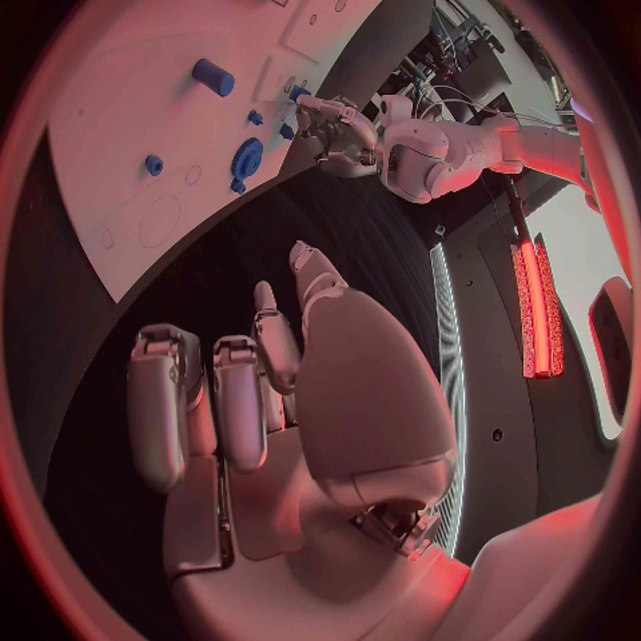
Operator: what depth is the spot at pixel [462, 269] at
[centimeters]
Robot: Somewhere near 162.0 cm.
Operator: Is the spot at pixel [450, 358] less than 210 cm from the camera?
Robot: Yes.
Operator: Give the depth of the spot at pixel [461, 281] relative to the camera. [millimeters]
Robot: Somewhere near 1569 mm.
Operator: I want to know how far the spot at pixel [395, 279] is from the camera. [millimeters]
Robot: That's 1277 mm.
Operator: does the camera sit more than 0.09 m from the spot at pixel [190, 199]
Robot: Yes.
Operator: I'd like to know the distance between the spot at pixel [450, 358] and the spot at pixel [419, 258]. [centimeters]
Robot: Somewhere around 102.9 cm.
